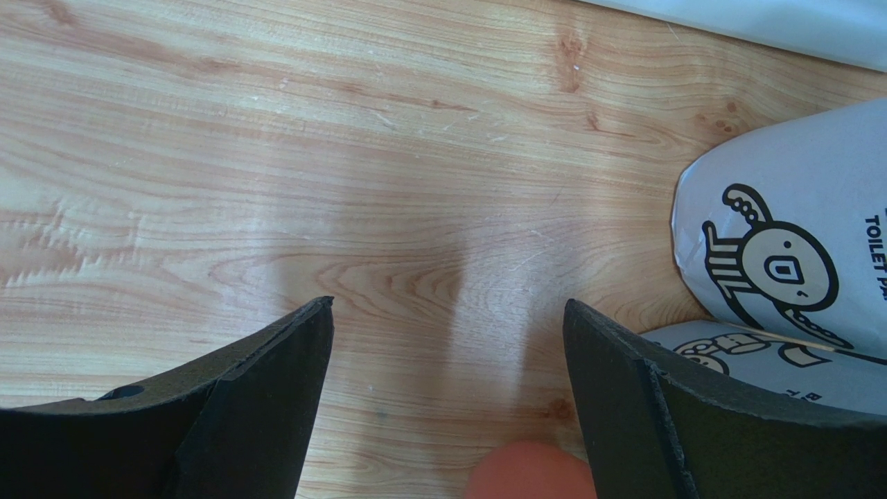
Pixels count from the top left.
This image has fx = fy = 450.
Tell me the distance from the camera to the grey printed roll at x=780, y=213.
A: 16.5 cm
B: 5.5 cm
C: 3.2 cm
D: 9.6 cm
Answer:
A
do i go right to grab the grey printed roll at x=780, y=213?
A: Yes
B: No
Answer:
A
